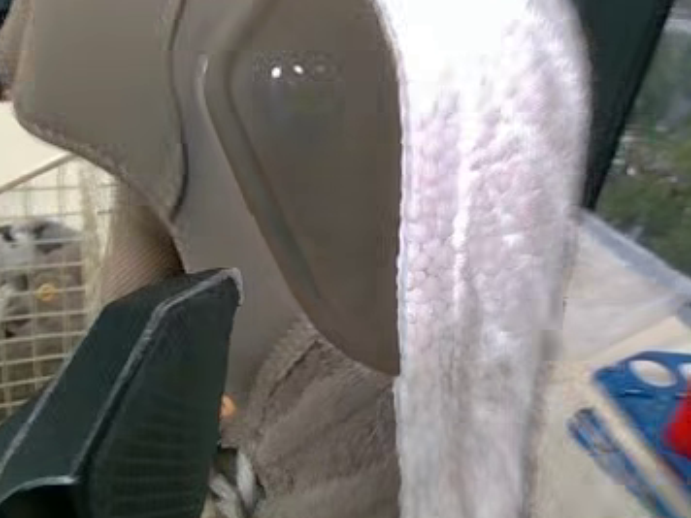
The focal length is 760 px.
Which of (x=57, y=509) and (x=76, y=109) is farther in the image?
(x=76, y=109)

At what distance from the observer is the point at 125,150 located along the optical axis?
147 millimetres

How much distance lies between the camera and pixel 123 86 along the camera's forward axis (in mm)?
147

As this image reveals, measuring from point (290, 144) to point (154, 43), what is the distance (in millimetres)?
36

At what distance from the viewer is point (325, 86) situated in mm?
134

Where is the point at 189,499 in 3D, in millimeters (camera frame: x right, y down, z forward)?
(-16, 26, 82)

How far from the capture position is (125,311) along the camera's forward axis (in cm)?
8.2

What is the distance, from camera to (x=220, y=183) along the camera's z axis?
13.6 centimetres

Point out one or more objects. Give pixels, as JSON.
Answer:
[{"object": "shoe", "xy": [402, 249]}]

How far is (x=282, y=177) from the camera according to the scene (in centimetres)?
13.3

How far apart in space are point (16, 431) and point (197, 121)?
3.27 inches

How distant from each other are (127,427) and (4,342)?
0.32m

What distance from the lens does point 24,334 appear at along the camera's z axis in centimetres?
36.7

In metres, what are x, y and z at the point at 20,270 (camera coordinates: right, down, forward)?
(-0.146, 0.005, 0.359)

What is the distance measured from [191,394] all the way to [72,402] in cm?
1.7

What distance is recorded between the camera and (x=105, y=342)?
0.250 ft
